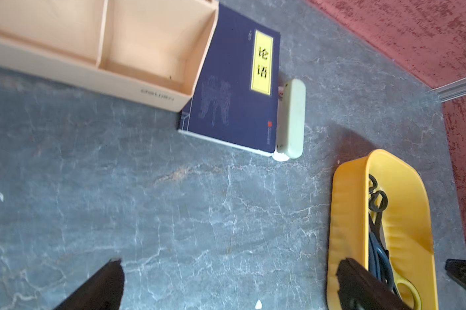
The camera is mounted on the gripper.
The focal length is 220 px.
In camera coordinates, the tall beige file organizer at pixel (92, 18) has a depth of 20.3 cm.
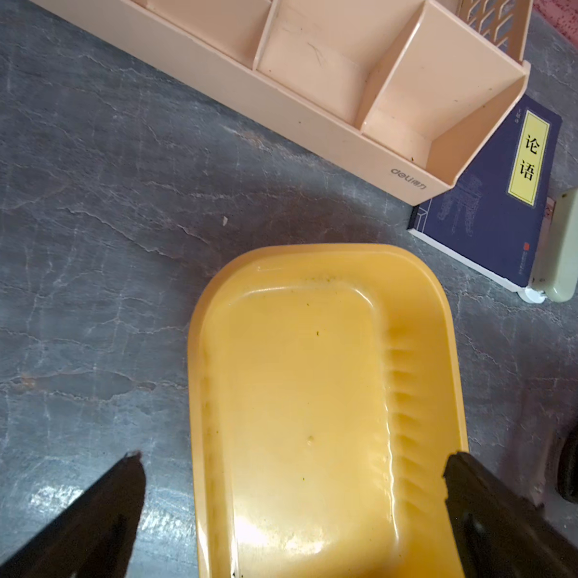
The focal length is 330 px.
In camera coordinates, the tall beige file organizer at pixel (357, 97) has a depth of 24.3 cm.
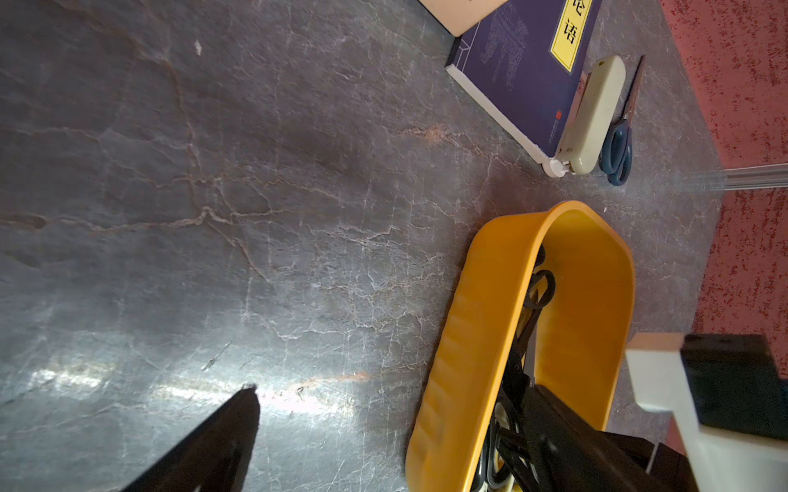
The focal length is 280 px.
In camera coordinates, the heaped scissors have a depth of 33.1 cm.
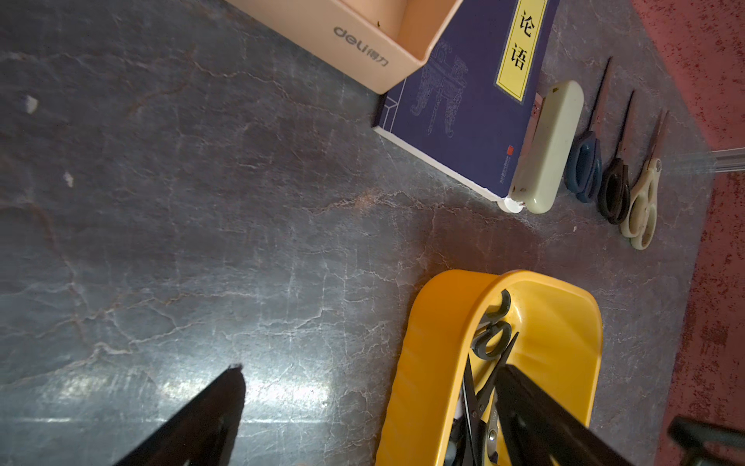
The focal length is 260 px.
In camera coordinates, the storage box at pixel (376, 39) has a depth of 12.7 cm.
